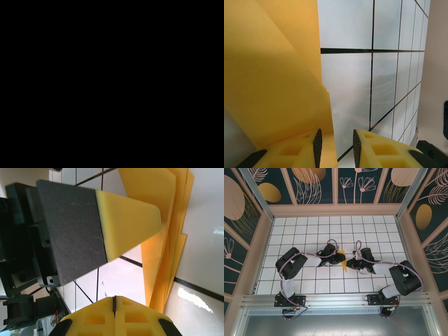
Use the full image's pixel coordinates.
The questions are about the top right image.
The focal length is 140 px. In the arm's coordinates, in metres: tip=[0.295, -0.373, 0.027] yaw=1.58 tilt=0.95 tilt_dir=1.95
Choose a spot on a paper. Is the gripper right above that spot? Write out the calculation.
Paper: at (276, 70)
Spot straight below the gripper: (326, 130)
Offset right in the image ≈ -0.036 m
Offset up in the image ≈ 0.045 m
Image right, in the arm's axes = (cos(yaw), sin(yaw)) = (cos(1.58), sin(1.58)) = (-0.009, 1.000)
Image up, in the arm's axes = (-sin(yaw), cos(yaw)) = (-1.000, -0.009)
Move = offset right · image right + offset up · image up = -0.036 · (-0.009, 1.000) + 0.045 · (-1.000, -0.009) = (-0.045, -0.036) m
New position = tip + move = (0.295, -0.373) + (-0.045, -0.036) = (0.250, -0.409) m
Length of the move = √((-0.045)² + (-0.036)²) = 0.058 m
Lined up (within 0.02 m)? 0.058 ≥ 0.02, so no
